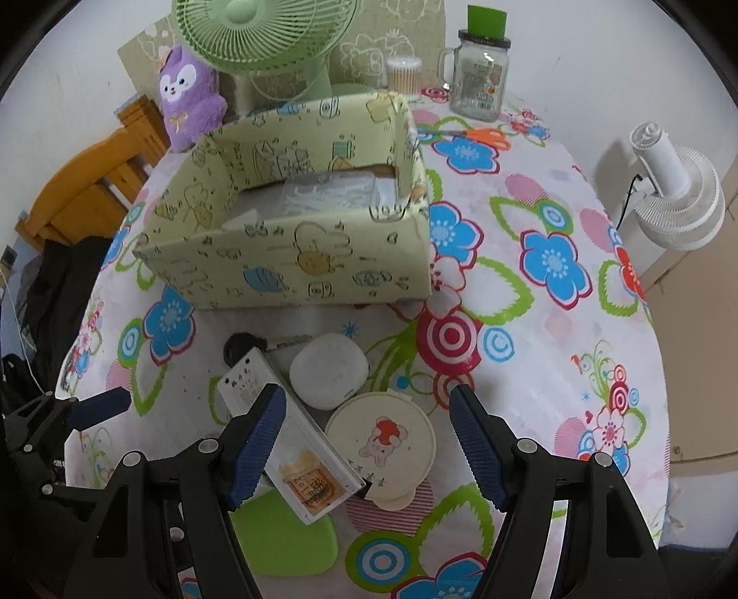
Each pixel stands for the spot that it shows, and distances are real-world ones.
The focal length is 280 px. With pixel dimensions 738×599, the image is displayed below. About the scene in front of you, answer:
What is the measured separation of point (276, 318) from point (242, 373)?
0.184 feet

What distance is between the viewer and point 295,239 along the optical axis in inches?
5.51

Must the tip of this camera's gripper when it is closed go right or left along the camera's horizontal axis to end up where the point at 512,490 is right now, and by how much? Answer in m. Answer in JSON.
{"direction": "right", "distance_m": 0.032}

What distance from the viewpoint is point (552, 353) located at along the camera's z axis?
0.188 m

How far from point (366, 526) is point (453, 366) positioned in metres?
0.130

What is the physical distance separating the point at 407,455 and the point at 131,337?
299 millimetres

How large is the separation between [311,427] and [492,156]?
0.348 metres

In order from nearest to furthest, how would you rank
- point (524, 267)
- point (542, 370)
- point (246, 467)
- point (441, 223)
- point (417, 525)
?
1. point (246, 467)
2. point (417, 525)
3. point (542, 370)
4. point (524, 267)
5. point (441, 223)

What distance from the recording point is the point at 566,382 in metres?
0.177

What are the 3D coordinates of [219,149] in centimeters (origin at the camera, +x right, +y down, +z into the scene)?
(-14.8, -16.5, 22.1)

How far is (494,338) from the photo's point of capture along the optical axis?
19.9 centimetres

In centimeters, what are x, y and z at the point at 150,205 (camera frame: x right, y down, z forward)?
(-34.3, -17.5, 32.8)

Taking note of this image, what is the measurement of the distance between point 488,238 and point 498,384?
130mm

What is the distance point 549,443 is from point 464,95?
0.429m

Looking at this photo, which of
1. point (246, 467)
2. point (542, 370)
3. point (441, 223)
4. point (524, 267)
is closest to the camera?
point (246, 467)

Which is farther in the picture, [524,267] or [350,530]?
[524,267]

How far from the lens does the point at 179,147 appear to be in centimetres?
37.1

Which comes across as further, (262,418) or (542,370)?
(542,370)

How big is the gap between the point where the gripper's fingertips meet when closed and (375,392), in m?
0.057

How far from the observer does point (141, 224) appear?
312 mm

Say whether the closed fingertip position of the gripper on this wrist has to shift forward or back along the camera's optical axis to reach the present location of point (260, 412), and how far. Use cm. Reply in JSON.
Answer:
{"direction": "back", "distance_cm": 4.1}

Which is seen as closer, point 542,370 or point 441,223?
point 542,370

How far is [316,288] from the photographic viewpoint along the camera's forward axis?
0.619 feet

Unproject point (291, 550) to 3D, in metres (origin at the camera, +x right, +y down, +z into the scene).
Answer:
(-0.053, 0.166, 0.143)

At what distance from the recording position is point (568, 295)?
0.205 meters

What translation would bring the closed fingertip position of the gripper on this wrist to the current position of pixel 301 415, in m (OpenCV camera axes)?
(-0.042, 0.026, 0.036)

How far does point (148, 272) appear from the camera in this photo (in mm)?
266
